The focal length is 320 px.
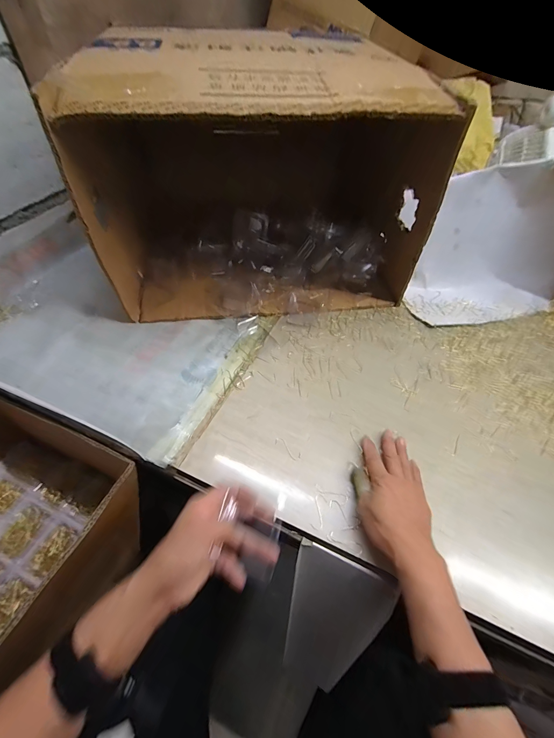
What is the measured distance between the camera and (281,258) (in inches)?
26.71

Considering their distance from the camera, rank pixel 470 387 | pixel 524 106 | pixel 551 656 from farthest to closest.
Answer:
pixel 524 106
pixel 470 387
pixel 551 656

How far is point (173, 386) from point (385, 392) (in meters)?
0.339

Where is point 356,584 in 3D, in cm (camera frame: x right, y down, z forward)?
(9.5, 25.8, 38.6)

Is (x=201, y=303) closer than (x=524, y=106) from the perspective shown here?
Yes

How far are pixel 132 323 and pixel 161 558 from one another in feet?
1.405

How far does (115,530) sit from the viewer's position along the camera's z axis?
44.4cm

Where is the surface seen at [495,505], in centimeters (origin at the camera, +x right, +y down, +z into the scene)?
(27.6, 17.3, 40.9)

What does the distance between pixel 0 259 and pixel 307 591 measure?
74.8 cm

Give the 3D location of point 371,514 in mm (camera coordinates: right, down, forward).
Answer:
(106, 164, 363)

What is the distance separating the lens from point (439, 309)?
0.670m

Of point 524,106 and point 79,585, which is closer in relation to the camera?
point 79,585

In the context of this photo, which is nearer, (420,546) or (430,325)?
(420,546)

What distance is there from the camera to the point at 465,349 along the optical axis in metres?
0.597

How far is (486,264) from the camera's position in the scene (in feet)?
2.331

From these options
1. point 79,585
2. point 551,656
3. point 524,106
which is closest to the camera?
point 551,656

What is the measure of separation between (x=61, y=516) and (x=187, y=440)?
299 millimetres

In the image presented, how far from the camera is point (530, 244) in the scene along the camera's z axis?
26.91 inches

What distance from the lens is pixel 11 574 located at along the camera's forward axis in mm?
494

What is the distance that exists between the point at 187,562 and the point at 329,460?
0.219 meters

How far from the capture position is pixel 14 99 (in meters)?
0.543

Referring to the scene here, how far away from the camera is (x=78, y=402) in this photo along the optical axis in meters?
0.471

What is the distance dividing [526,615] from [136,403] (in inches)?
21.10
